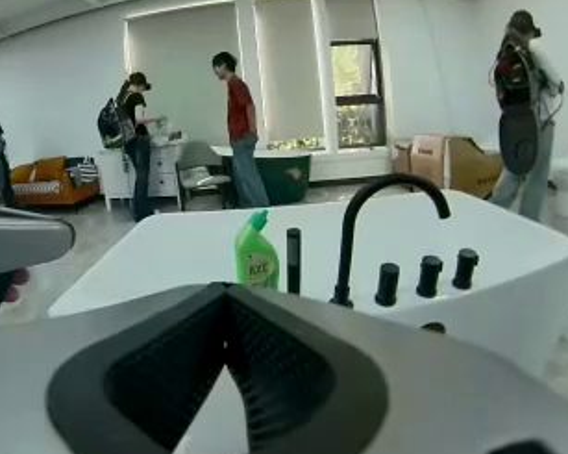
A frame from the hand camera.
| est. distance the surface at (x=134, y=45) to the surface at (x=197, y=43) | 0.89 meters |
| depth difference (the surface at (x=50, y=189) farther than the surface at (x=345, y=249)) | 2.10 meters |
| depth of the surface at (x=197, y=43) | 2.86 meters |
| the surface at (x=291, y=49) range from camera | 3.08 meters |
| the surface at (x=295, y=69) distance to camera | 3.18 meters |
